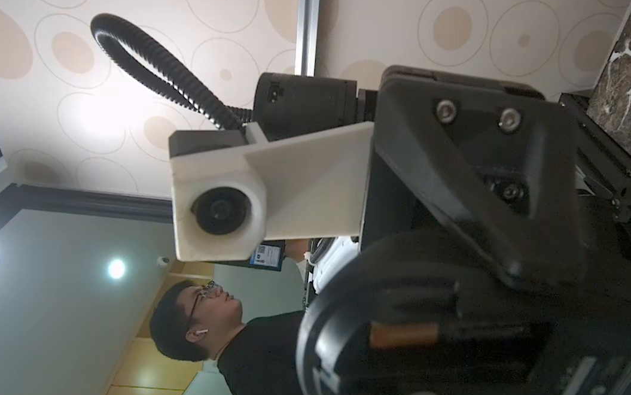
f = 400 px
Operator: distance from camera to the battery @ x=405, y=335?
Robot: 9.1 cm.
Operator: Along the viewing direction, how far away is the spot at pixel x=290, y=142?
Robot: 15.9 cm.
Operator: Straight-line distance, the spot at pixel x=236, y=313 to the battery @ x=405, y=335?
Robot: 115.2 cm.
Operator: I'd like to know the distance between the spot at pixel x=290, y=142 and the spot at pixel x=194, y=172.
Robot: 3.7 cm.
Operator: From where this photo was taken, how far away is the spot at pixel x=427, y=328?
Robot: 9.0 cm.
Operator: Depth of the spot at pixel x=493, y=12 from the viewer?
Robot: 54.6 cm.
